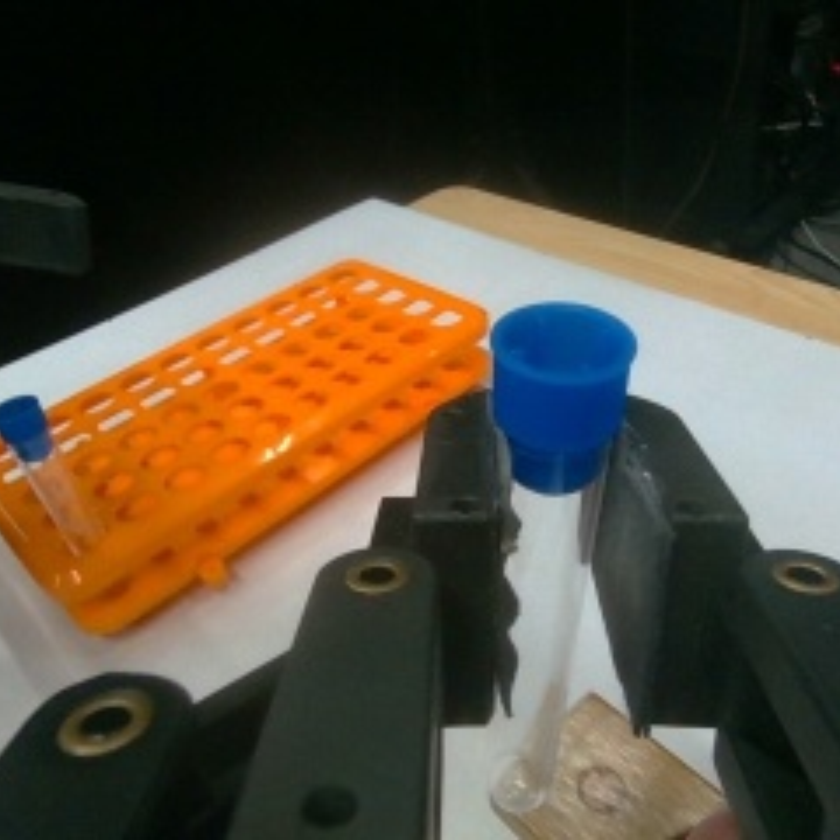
Operator: Hey, how wide's the blue cap at column 561, row 344? Reply in plain English.
Robot: Approximately 1.2 cm.
Operator: Which is the closer of the two, the blue cap at column 561, row 344 or the orange rack at column 218, row 432? Reply in plain English.
Robot: Closer: the blue cap
Operator: how long the blue cap at column 561, row 344 in real life
Reply in plain English.
Robot: Roughly 2.0 cm at its longest.
